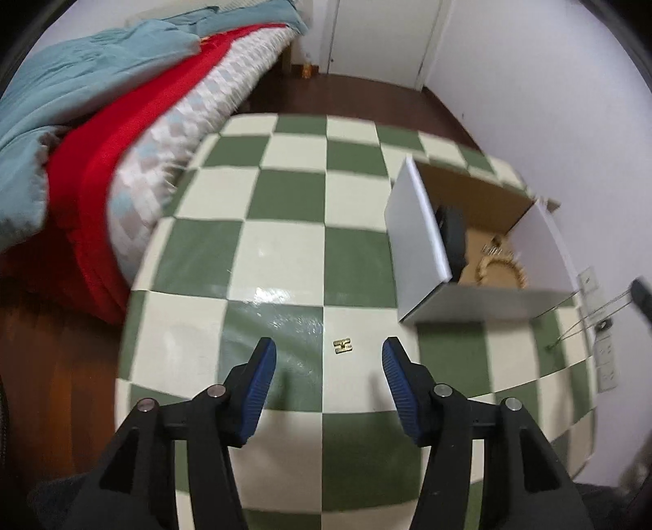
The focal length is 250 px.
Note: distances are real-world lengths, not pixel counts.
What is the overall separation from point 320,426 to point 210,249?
0.553ft

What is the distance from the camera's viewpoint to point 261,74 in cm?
57.0

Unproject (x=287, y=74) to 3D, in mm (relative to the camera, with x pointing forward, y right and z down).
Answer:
(1547, -329, -1661)

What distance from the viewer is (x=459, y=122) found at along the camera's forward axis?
4.303 feet

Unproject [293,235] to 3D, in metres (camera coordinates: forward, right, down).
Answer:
(0.220, -0.031, -0.037)

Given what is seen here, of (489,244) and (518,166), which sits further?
(518,166)

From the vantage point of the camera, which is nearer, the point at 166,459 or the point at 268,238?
the point at 166,459

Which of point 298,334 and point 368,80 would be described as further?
point 368,80

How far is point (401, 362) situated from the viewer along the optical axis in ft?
0.312

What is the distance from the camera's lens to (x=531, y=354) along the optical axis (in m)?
0.191

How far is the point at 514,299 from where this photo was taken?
154 mm

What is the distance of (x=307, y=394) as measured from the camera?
0.522 feet

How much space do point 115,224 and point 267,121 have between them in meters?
0.255

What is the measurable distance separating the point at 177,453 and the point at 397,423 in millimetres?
163

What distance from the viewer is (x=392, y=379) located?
10.0 cm

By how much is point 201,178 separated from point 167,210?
55 mm

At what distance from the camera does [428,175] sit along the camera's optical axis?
0.202m

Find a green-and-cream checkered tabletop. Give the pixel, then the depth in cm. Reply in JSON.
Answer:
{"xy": [285, 253], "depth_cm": 21.1}

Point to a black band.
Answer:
[452,241]
